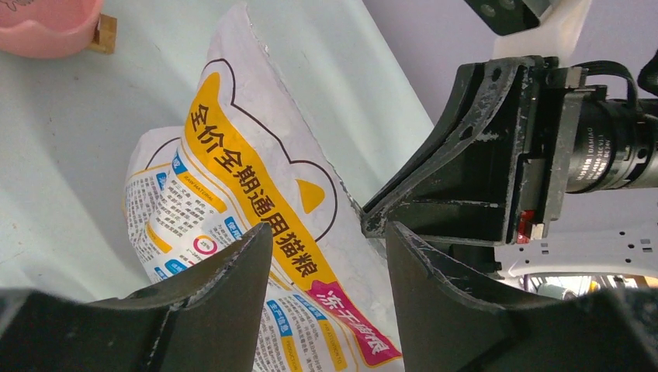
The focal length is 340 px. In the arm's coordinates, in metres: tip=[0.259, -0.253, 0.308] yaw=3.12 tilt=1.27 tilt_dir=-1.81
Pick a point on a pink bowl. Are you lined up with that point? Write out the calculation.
Pink bowl: pixel (46, 26)
Going straight down, the gripper lands at: (180, 274)
Gap right in the image ≈ -0.164 m
Gap up in the image ≈ 0.218 m
Image right, in the arm's axes = (cos(yaw), sin(yaw)) = (cos(3.12), sin(3.12)) = (-1.000, 0.022)
Image up, in the arm's axes = (-sin(yaw), cos(yaw)) = (-0.022, -1.000)
Move = gap right * image right + gap up * image up = -0.164 * (-1.000, 0.022) + 0.218 * (-0.022, -1.000) = (0.159, -0.222) m
New position = tip + move = (0.259, -0.253) + (0.159, -0.222) = (0.418, -0.475) m
Distance to move = sqrt(0.159^2 + (-0.222)^2) = 0.273 m
Lined up (within 0.02 m)? 0.273 >= 0.02, so no
